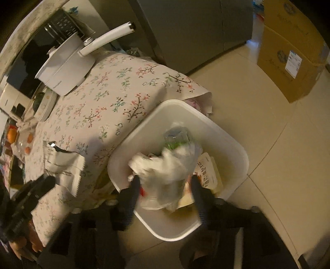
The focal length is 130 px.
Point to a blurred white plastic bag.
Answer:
[169,165]

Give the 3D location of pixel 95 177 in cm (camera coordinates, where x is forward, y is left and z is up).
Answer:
(25.3, 16.0, -7.2)

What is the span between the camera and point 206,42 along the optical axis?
0.449 metres

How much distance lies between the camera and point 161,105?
0.263 meters

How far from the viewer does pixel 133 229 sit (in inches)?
17.83

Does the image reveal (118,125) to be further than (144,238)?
No

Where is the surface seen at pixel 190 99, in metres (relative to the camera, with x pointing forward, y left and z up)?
(0.279, -0.057, 0.109)

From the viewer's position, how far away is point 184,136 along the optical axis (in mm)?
319

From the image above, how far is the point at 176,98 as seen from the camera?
26.4 centimetres

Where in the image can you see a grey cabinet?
[185, 31]

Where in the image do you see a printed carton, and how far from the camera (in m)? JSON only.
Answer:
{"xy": [206, 171], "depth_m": 0.266}

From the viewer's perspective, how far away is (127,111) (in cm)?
22.2

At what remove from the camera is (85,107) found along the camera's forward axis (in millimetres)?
280

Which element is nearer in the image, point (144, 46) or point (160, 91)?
point (160, 91)

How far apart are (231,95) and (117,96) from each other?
0.509m

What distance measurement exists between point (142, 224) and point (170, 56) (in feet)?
2.315

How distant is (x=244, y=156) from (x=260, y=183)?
0.320m

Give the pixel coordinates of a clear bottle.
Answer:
[177,136]

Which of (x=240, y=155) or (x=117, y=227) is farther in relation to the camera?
(x=240, y=155)

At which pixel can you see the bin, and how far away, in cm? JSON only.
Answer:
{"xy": [237, 149], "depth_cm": 20.0}

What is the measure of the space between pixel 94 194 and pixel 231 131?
53.2 cm

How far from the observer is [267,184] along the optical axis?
0.366m
